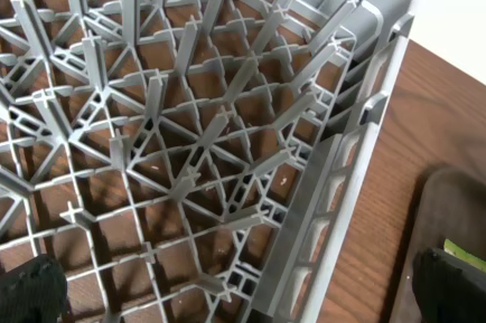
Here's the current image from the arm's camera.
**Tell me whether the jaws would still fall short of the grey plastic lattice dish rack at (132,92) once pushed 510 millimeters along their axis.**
no

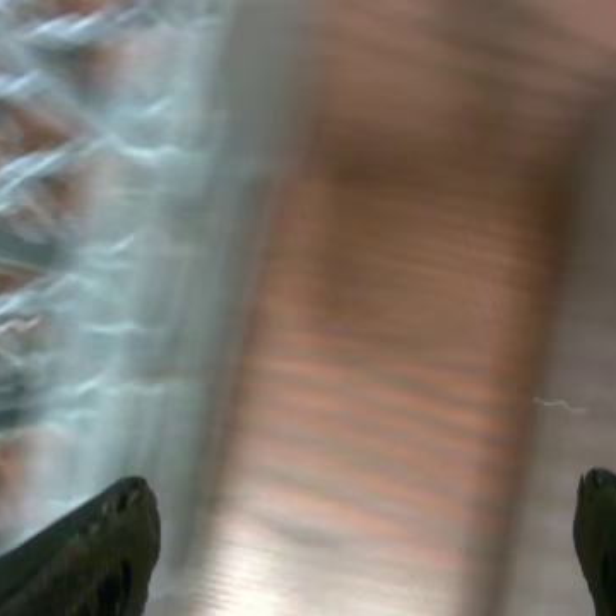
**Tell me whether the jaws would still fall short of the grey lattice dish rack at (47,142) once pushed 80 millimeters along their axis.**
yes

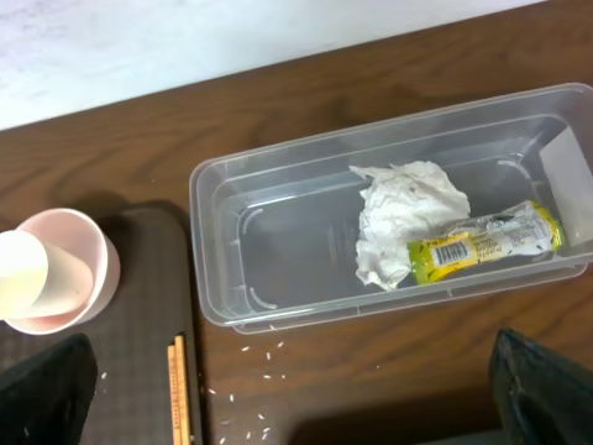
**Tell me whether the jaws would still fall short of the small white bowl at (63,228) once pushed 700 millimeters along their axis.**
no

